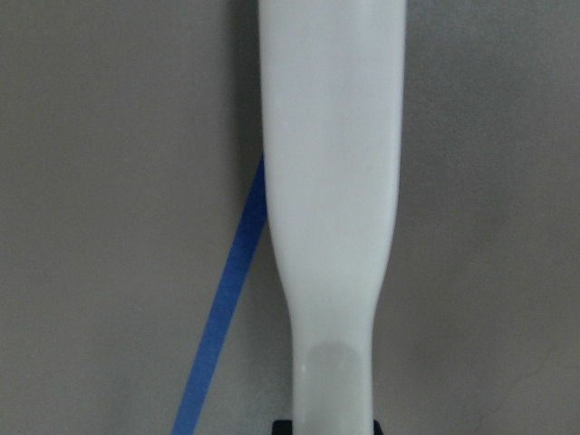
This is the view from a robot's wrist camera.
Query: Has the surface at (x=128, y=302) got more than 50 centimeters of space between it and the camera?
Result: No
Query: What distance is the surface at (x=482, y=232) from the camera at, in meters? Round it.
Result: Approximately 0.17 meters
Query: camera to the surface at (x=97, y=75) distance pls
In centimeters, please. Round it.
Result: Approximately 17 centimeters
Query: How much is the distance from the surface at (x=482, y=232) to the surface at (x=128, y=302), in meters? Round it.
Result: Approximately 0.16 meters
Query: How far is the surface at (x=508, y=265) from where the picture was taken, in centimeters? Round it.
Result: Approximately 17 centimeters
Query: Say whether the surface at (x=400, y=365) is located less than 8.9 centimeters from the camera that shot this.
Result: No
